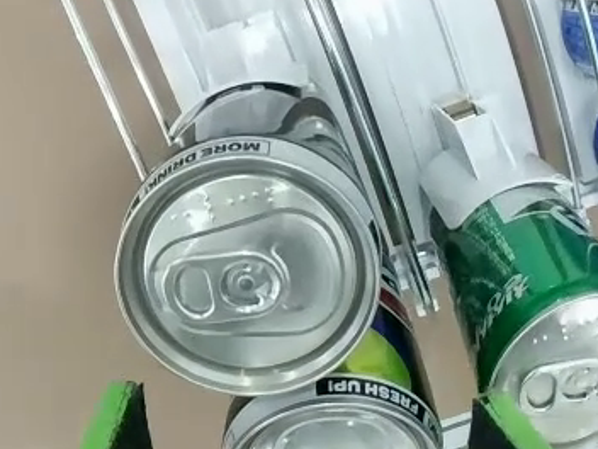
Give me the direct distance from the surface at (449,228) to the single green can at pixel (556,339).
Answer:
76 mm.
Give me the direct distance from the surface at (158,296) to the surface at (165,199).
Answer:
20 mm.
Give me the direct distance from the surface at (165,225) to the surface at (304,55).
Answer:
142 mm.
Give me the direct distance from the surface at (51,366) to the surface at (519,329).
Answer:
253 mm.
